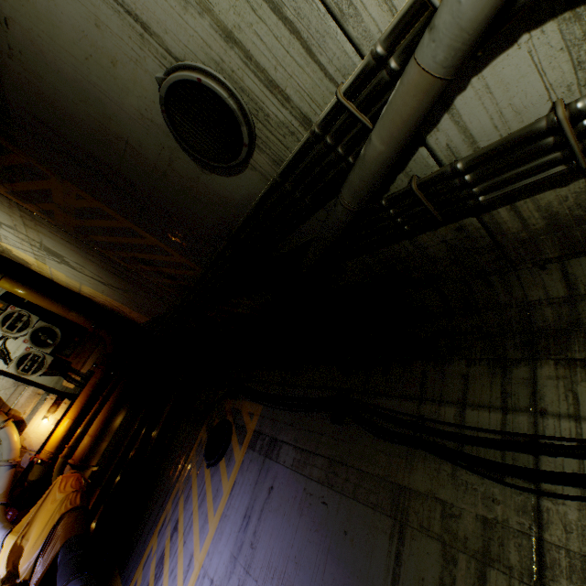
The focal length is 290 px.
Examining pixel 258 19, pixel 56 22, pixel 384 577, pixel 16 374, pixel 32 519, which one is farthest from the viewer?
pixel 16 374

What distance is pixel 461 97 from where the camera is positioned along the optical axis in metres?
1.72

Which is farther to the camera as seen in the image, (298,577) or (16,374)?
(16,374)

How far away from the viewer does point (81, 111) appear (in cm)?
287

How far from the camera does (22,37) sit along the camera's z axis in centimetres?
240

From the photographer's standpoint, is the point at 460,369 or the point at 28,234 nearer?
the point at 460,369

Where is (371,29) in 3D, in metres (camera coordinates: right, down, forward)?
(0.43, -1.44, 1.61)

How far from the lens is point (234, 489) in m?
4.57

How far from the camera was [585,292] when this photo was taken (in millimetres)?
2436

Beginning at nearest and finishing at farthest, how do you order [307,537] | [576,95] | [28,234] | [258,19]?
1. [576,95]
2. [258,19]
3. [307,537]
4. [28,234]

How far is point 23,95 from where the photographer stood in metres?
2.96

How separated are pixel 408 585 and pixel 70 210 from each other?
6.42 meters

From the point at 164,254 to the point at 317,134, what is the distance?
3818 mm

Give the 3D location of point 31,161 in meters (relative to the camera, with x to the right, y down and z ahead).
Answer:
(-3.54, -1.78, 3.97)

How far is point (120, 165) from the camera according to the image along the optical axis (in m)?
3.38

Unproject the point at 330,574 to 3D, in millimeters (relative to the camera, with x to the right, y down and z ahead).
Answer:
(359, 2729, 2840)

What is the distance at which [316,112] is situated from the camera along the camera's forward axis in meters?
2.09

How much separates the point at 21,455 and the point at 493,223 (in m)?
12.7

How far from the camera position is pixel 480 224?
7.89 feet

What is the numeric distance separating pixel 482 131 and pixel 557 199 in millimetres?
756

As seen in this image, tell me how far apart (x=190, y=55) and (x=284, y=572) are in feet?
16.1

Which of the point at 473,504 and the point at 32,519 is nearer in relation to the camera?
the point at 473,504

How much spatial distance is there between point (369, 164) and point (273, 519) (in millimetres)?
4183
